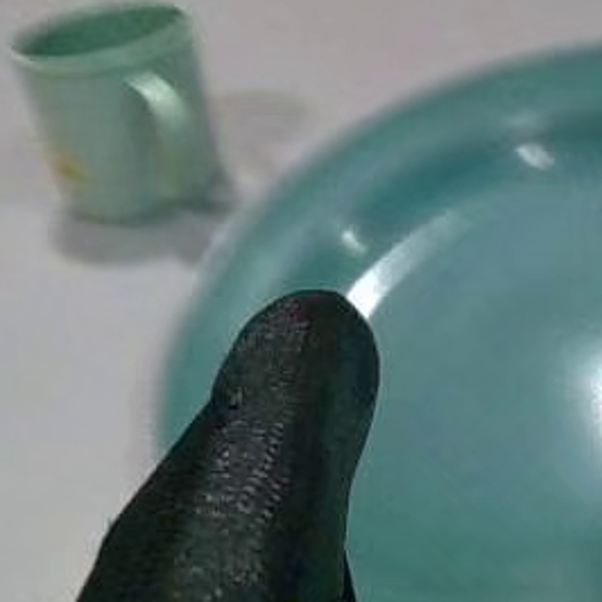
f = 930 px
Q: Jaw opening for the mug?
a. 137mm
b. 260mm
c. 72mm
A: c
Q: What's the camera depth reading for the mug?
a. 386mm
b. 248mm
c. 103mm
d. 160mm
A: a
